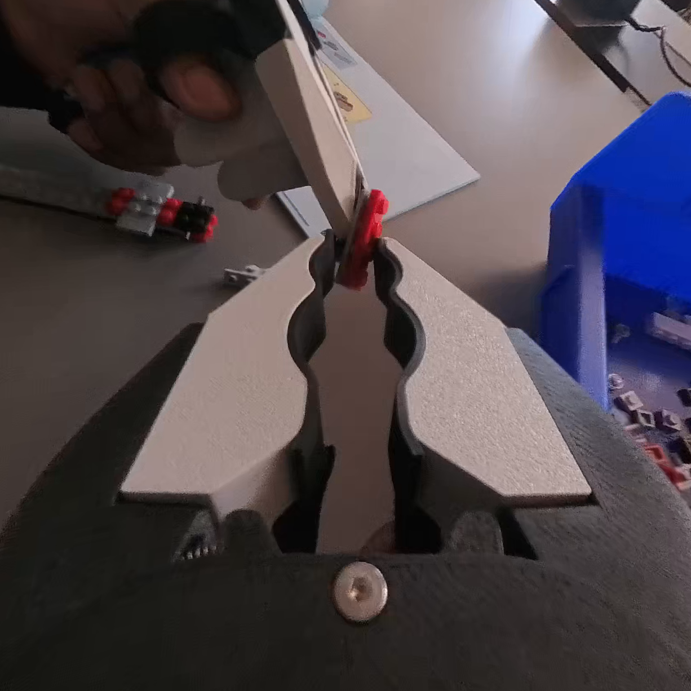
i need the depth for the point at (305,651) 51 mm
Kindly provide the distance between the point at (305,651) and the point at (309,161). 125 mm
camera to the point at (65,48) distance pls 176 mm
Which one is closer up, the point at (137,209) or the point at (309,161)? the point at (309,161)
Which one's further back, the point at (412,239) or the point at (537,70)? the point at (537,70)
